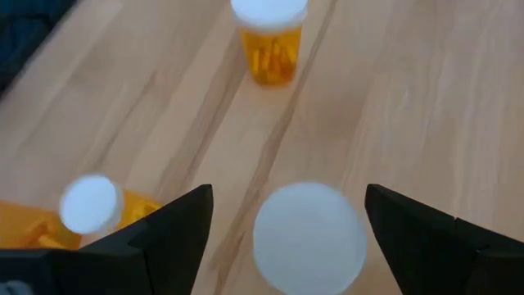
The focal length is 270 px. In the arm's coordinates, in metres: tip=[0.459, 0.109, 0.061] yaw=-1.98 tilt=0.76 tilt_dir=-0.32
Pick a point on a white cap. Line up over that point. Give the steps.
White cap: at (92, 201)
Spot straight below the gripper: (288, 194)
Offset right in the picture ≈ -0.088 m
Offset up in the picture ≈ -0.002 m
Picture right, in the arm's axes = (cos(yaw), sin(yaw)) = (cos(-1.98), sin(-1.98)) = (-0.398, -0.917)
Picture up, in the arm's axes = (-sin(yaw), cos(yaw)) = (0.917, -0.398)
Move = offset right * picture right + offset up * picture up = -0.088 * (-0.398, -0.917) + (-0.002) * (0.917, -0.398) = (0.033, 0.081) m
New position = tip + move = (0.459, 0.109) + (0.033, 0.081) = (0.492, 0.190) m
Distance to move = sqrt(0.033^2 + 0.081^2) = 0.087 m
Lined up to begin with (within 0.02 m)? 0.087 >= 0.02, so no
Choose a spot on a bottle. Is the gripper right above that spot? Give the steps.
Bottle: at (33, 229)
Spot straight below the gripper: (288, 194)
Offset right in the picture ≈ -0.149 m
Offset up in the picture ≈ -0.011 m
Picture right, in the arm's axes = (cos(yaw), sin(yaw)) = (cos(-1.98), sin(-1.98)) = (-0.398, -0.917)
Picture up, in the arm's axes = (-sin(yaw), cos(yaw)) = (0.917, -0.398)
Move = offset right * picture right + offset up * picture up = -0.149 * (-0.398, -0.917) + (-0.011) * (0.917, -0.398) = (0.049, 0.141) m
New position = tip + move = (0.459, 0.109) + (0.049, 0.141) = (0.508, 0.250) m
Distance to move = sqrt(0.049^2 + 0.141^2) = 0.149 m
Lined up (within 0.02 m)? 0.149 >= 0.02, so no
